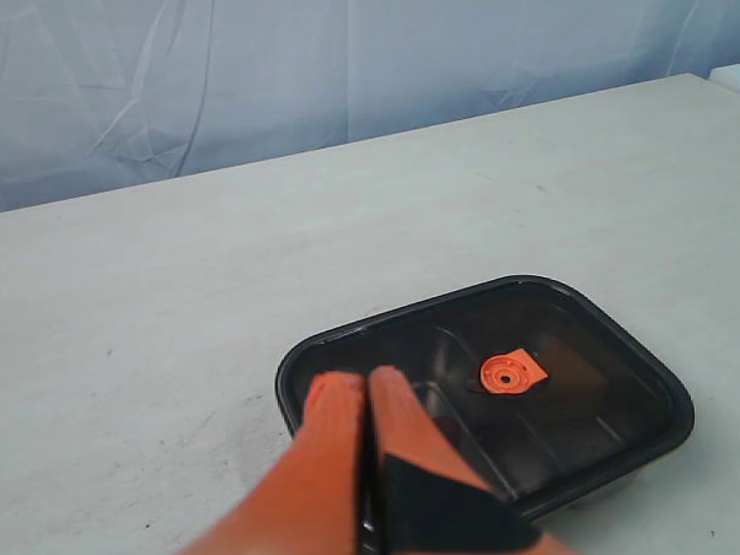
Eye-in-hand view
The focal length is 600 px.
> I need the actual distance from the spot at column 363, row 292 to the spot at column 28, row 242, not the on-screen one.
approx. 11.9in
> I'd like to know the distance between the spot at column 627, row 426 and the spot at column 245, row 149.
approx. 20.0in
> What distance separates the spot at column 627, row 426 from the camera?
approx. 15.1in
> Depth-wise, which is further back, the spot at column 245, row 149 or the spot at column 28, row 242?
the spot at column 245, row 149
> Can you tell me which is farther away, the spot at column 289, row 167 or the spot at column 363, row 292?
the spot at column 289, row 167
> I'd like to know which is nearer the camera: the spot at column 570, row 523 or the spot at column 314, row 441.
the spot at column 314, row 441
